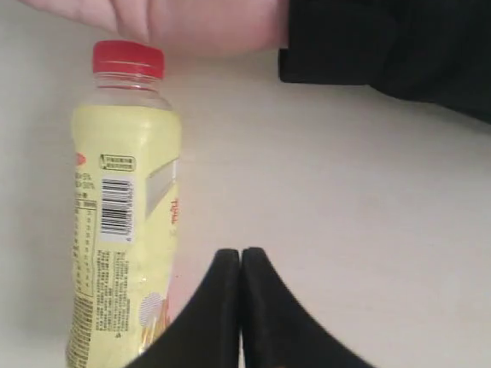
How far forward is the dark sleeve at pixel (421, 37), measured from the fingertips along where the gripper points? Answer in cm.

In the pointing direction, the distance still to close between the jaws and the dark sleeve at pixel (421, 37) is 7.7 centimetres.

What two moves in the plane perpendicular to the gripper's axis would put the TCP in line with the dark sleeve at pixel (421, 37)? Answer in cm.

The sideways and vertical offset from the gripper's axis to the dark sleeve at pixel (421, 37) is 7.5 centimetres right and 6.1 centimetres up.

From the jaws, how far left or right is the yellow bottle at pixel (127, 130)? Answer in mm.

The lateral offset of the yellow bottle at pixel (127, 130) from the gripper fingertips is 58 millimetres left.

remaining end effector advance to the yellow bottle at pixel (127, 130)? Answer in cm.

The along-axis distance from the fingertips to the yellow bottle at pixel (127, 130) works out to 11.7 centimetres.

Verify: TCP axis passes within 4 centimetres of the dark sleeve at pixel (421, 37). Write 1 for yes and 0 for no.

0

